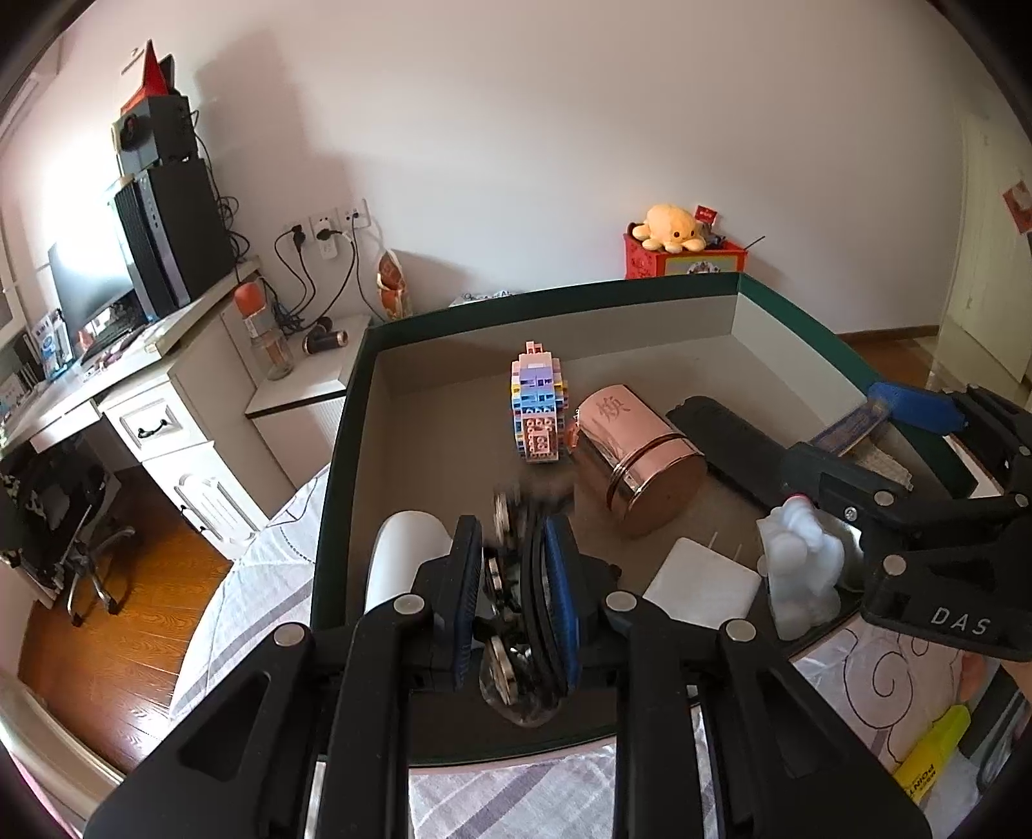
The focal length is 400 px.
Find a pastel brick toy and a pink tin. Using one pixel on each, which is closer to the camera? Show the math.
Pastel brick toy: at (539, 414), depth ≈ 17.4 cm
Pink tin: at (636, 465), depth ≈ 14.6 cm
Comparison: 14.6 < 17.4
Answer: pink tin
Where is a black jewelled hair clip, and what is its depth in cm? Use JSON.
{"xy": [510, 620], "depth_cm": 10.0}
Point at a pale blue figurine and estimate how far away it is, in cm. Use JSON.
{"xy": [800, 568], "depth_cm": 9.3}
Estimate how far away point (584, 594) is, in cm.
7.9
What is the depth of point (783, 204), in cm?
100.5
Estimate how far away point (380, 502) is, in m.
0.182
